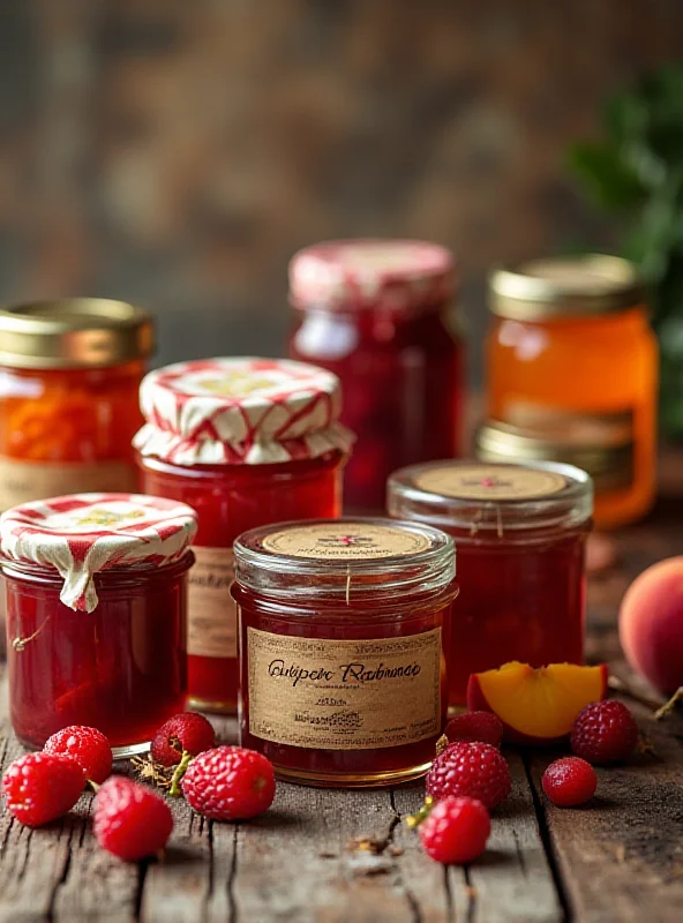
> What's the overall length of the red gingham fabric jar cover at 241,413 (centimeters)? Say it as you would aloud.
seven centimetres
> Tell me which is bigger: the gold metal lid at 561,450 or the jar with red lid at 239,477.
the jar with red lid
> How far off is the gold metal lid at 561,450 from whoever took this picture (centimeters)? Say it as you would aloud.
one hundred one centimetres
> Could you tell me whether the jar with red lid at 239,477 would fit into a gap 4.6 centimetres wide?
no
